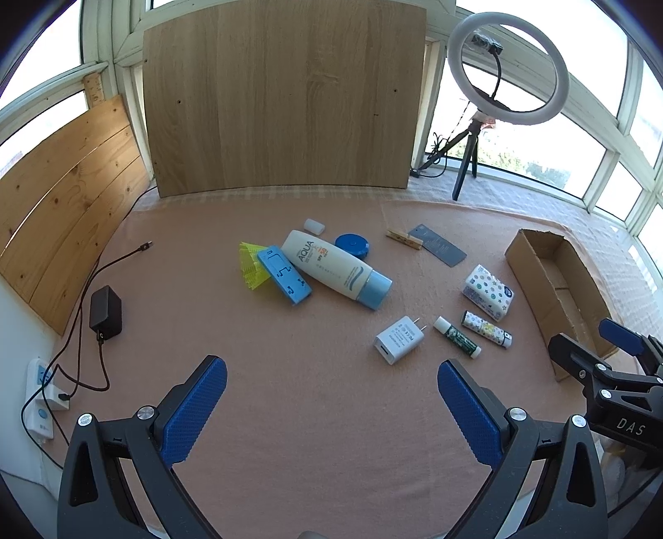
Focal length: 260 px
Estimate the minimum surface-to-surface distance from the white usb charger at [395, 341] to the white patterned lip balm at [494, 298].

~10.1 cm

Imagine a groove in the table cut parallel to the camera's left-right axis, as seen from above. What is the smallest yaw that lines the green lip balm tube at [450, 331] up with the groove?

~45 deg

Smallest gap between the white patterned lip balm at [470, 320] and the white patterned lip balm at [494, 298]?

~1.3 cm

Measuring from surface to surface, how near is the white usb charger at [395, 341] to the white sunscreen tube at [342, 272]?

~3.2 cm

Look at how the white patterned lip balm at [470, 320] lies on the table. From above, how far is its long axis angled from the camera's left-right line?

~32 deg

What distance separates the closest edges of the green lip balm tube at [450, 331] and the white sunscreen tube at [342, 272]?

~7.1 cm

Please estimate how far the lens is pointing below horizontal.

~49 deg

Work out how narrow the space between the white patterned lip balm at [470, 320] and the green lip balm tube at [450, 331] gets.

~2.2 cm

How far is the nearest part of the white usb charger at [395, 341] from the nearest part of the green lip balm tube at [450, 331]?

~2.8 cm

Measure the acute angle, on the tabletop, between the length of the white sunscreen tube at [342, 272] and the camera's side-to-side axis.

~27 deg

